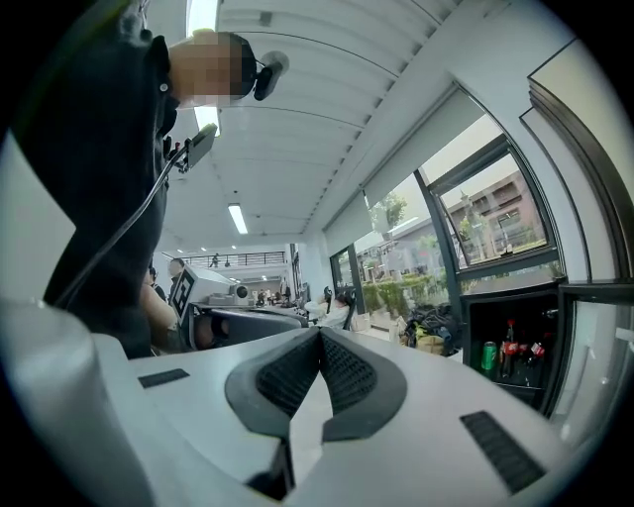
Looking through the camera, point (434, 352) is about 933 mm away.
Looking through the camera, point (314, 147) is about 1618 mm away.
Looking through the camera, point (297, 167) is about 1919 mm away.
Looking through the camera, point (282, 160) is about 1755 mm away.
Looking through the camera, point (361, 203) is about 2141 mm away.
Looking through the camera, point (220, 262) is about 4005 mm away.
